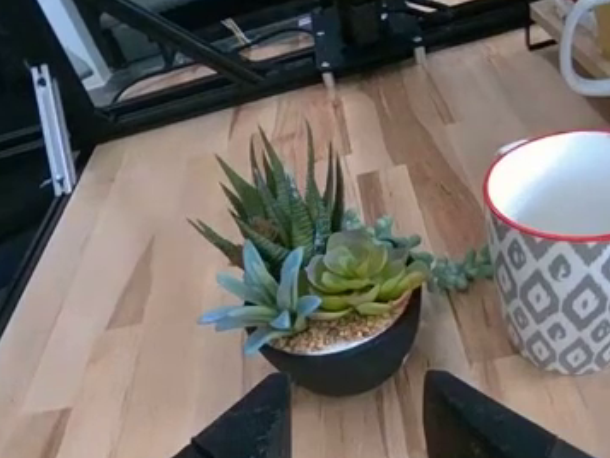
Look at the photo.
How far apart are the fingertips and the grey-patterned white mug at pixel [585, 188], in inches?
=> 9.0 in.
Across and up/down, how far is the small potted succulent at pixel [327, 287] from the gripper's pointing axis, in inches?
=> Left: 0.1 in, down: 1.5 in.
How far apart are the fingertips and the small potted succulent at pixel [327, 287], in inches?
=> 6.9 in.
